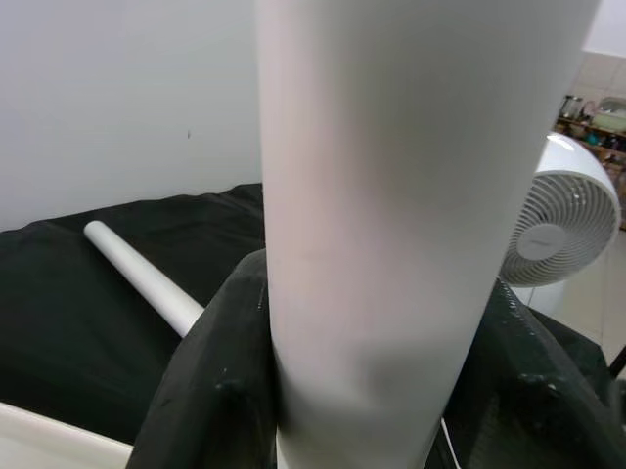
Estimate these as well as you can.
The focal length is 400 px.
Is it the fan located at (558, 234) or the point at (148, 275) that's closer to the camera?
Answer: The point at (148, 275)
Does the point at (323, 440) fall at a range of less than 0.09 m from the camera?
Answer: Yes
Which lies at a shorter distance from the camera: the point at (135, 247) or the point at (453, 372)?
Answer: The point at (453, 372)
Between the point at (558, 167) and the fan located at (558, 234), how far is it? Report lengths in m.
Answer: ~0.109 m
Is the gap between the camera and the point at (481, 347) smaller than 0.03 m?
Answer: No
